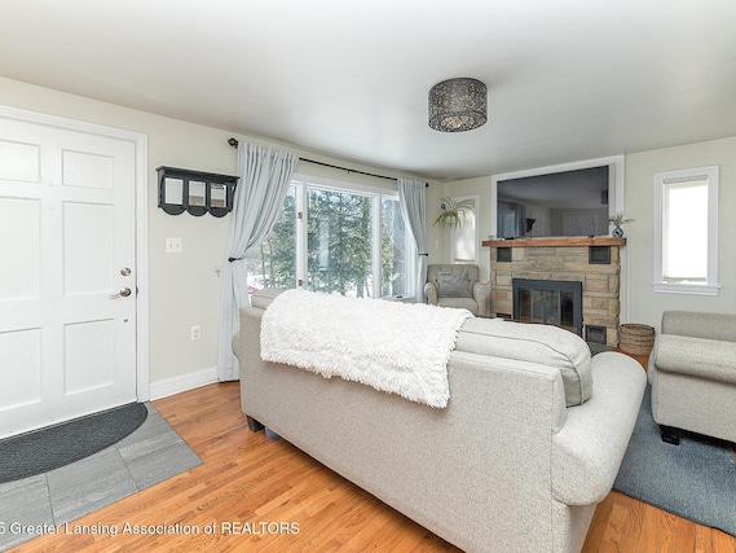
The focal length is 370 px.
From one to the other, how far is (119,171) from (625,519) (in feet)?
12.1

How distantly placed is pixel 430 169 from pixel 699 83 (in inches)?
112

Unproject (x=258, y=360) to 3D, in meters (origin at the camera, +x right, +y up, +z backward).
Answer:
(-0.64, -0.49, -2.16)

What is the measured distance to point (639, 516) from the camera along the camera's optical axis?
1536 mm

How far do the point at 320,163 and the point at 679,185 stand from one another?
12.6 feet

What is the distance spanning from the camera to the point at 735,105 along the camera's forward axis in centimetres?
263

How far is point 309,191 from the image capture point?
400 cm

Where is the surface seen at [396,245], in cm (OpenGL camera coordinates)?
(41, 43, -512)

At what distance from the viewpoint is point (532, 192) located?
4.70 m

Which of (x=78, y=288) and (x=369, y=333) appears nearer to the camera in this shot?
(x=369, y=333)

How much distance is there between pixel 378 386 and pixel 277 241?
2.63 m

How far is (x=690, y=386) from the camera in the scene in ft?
6.37

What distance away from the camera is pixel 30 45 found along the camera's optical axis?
2.02 meters

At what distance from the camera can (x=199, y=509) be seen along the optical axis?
170cm

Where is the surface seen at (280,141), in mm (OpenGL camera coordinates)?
(-855, 1320, -3626)

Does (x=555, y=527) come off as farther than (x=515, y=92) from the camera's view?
No

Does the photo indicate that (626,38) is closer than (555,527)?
No

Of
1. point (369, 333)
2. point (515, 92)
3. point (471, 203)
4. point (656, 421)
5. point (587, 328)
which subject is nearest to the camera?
point (369, 333)

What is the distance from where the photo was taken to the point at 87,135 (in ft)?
8.74

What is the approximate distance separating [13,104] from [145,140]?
717 mm

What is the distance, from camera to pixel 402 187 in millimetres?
4894

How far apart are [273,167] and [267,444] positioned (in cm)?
245

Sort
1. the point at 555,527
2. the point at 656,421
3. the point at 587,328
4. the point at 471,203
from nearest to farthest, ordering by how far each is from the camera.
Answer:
the point at 555,527 → the point at 656,421 → the point at 587,328 → the point at 471,203
